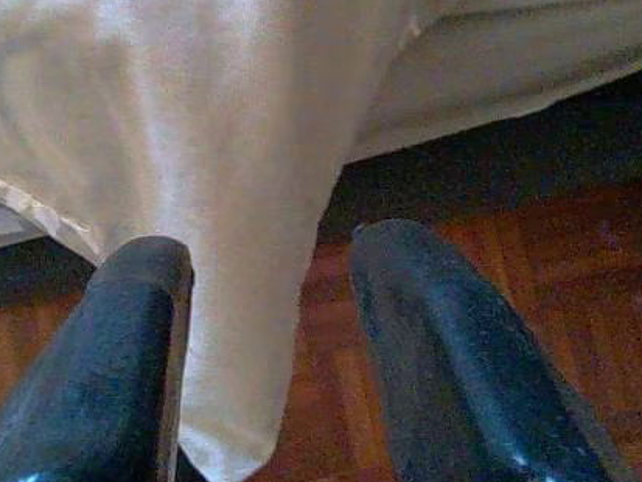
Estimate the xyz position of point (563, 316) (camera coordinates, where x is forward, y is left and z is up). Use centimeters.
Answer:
(82.2, -30.3, -9.4)

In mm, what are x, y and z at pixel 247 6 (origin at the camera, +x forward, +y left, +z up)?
(143, 17, 55)

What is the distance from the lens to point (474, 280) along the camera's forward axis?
7.8 centimetres

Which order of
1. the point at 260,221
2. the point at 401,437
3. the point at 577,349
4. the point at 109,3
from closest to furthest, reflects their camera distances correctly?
1. the point at 401,437
2. the point at 109,3
3. the point at 260,221
4. the point at 577,349

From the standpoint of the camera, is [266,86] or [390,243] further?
[266,86]

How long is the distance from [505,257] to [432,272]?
0.770 m

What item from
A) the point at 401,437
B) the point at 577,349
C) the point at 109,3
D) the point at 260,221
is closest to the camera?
the point at 401,437

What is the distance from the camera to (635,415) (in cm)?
82.7

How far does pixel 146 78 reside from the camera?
14.8cm

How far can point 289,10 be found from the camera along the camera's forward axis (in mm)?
147

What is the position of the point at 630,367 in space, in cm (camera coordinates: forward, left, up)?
(82.9, -38.6, -15.8)

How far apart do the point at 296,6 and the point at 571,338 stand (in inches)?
30.22

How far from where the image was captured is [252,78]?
15.0 centimetres

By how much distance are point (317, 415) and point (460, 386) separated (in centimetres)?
70.8

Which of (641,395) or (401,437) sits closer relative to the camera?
(401,437)

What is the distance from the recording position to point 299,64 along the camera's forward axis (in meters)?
0.154

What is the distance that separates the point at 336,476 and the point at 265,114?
667mm

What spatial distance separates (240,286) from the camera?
17.5 cm

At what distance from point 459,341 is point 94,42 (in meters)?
0.120

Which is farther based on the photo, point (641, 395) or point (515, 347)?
point (641, 395)

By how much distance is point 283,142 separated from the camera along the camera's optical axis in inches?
6.34

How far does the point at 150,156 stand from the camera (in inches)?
6.40

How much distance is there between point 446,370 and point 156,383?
0.099 ft
